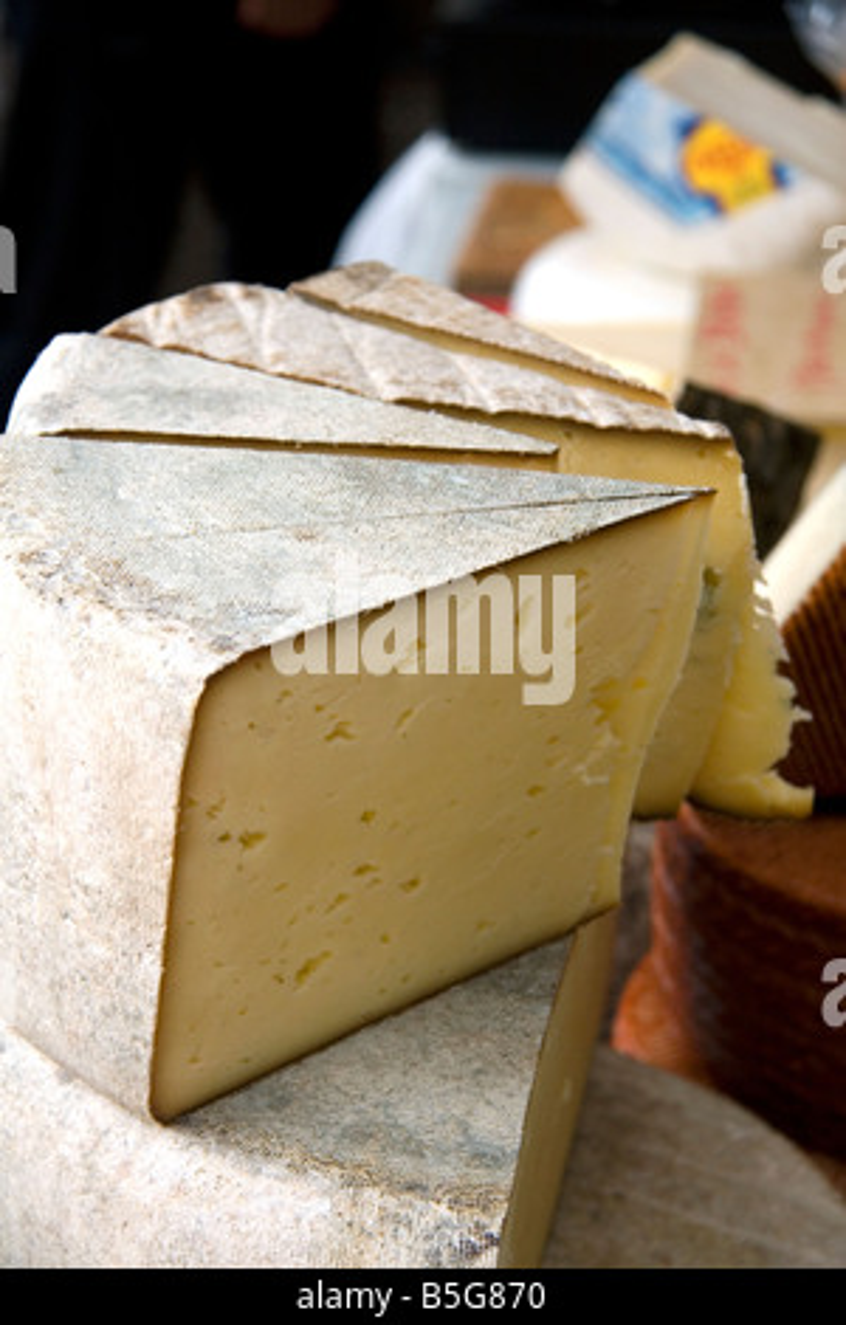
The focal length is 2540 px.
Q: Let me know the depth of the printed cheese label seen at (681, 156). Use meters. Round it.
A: Around 1.00 meters.
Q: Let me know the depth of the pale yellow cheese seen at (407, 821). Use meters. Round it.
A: Around 0.52 meters.
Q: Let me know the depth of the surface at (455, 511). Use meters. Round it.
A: Around 0.52 meters.
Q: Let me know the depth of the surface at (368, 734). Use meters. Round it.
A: Around 0.50 meters.
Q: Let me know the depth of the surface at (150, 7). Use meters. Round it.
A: Around 1.30 meters.
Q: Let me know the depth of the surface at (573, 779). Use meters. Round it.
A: Around 0.55 meters.
